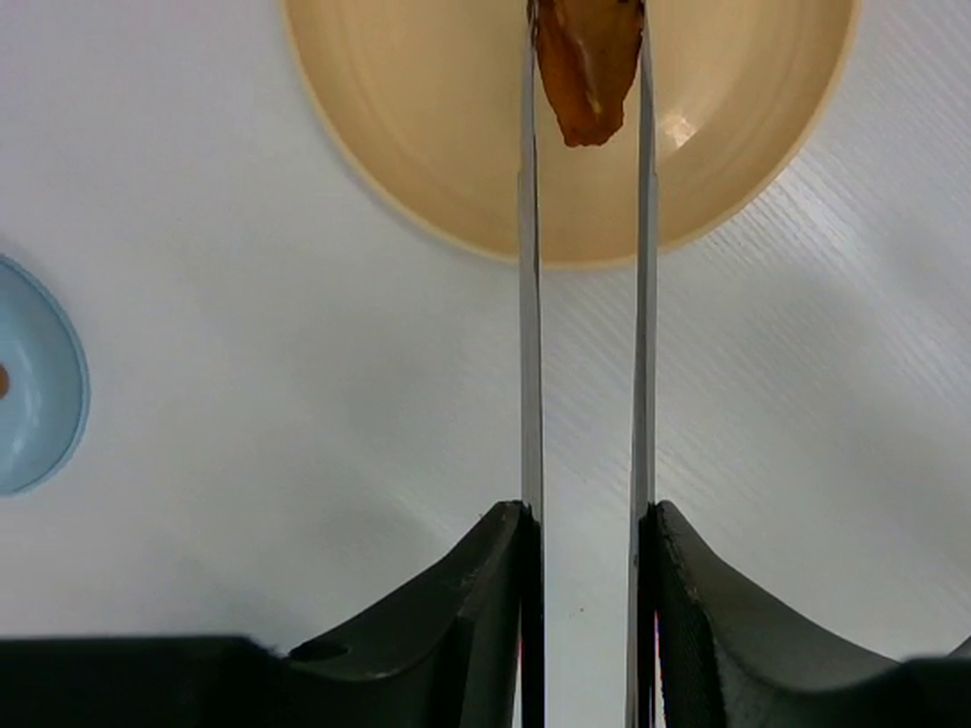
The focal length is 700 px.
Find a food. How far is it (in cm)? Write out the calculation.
Position in the image: (589, 40)
Endpoints: (541, 73), (634, 73)
Size in pixels = 634 - 541 = 93 px
Real size ≈ 2.7 cm
Distance = focal length * real size / size in pixels = 700 * 2.7 / 93 = 20.3 cm
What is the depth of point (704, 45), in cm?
25.9
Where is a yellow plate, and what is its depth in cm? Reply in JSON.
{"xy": [411, 79], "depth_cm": 26.1}
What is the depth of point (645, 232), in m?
0.27
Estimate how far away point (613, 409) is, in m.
0.29
